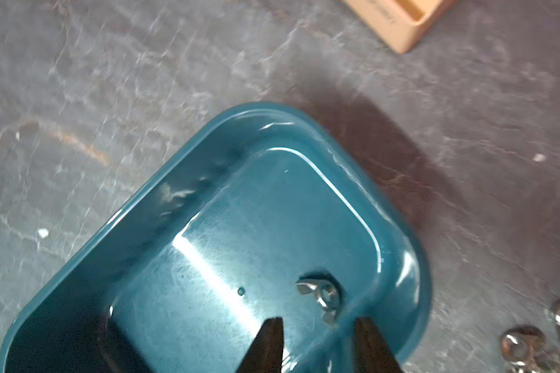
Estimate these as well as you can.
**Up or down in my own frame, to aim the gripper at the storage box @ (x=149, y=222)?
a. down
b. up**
a

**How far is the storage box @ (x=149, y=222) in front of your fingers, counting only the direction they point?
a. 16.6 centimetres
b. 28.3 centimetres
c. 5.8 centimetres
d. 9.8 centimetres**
d

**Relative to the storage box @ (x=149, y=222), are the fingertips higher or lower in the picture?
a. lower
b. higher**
a

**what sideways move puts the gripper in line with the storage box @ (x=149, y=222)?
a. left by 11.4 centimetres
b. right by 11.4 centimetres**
a

